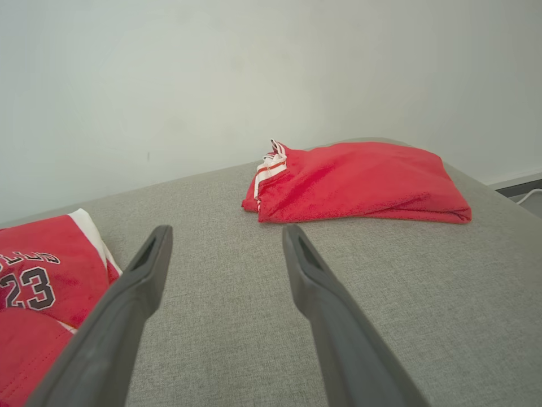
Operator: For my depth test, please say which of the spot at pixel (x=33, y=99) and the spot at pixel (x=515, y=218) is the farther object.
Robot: spot at pixel (x=33, y=99)
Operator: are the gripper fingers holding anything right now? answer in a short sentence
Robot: No, the gripper fingers are open with nothing between them.
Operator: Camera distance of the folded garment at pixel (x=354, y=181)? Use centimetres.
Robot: 28.8
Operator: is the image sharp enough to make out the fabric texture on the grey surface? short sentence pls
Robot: Yes, the image is sharp enough to see the weave of the grey surface.
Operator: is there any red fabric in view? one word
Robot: Yes
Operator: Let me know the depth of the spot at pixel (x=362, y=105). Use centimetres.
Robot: 56.6
